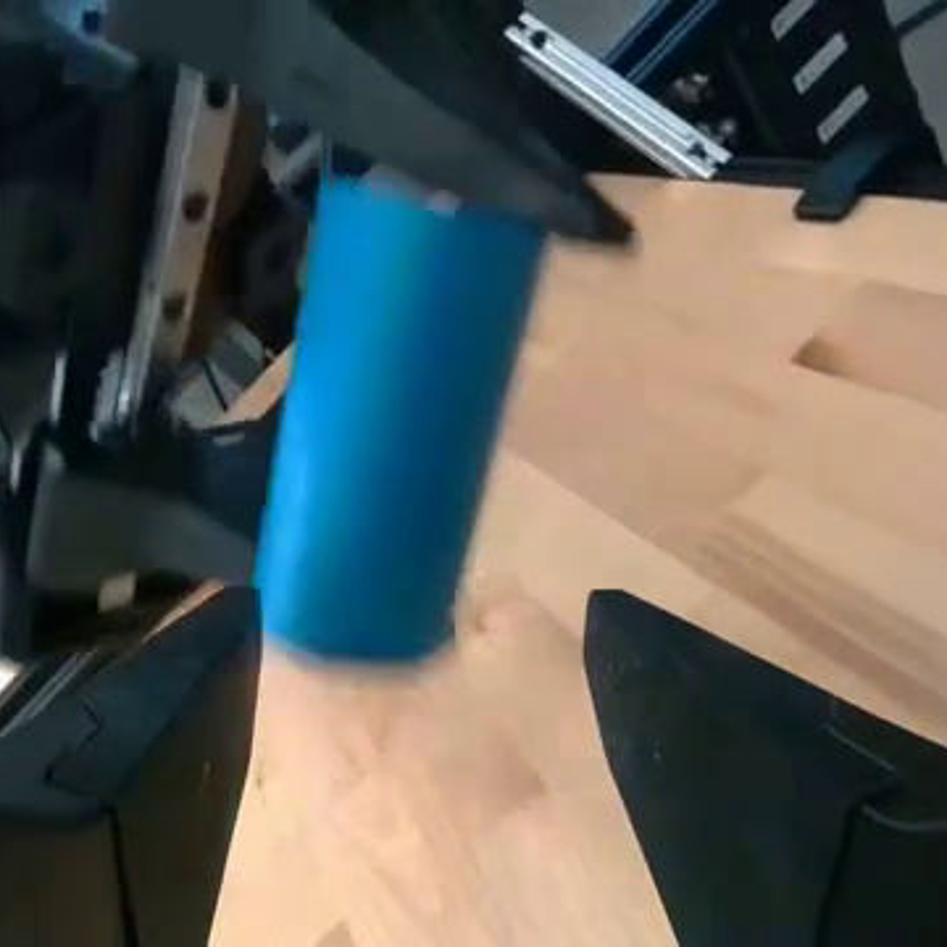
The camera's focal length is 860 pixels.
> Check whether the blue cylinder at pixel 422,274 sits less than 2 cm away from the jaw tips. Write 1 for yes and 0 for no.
0
